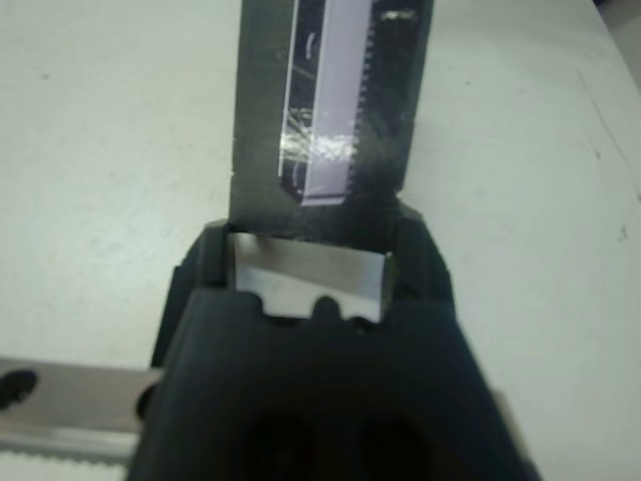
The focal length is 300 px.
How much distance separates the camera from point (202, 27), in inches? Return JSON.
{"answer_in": 7.7}
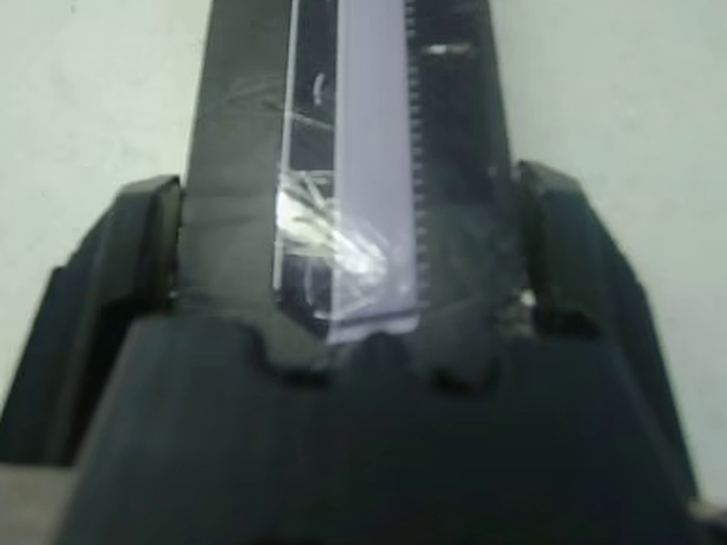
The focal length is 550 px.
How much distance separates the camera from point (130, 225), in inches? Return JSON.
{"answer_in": 3.3}
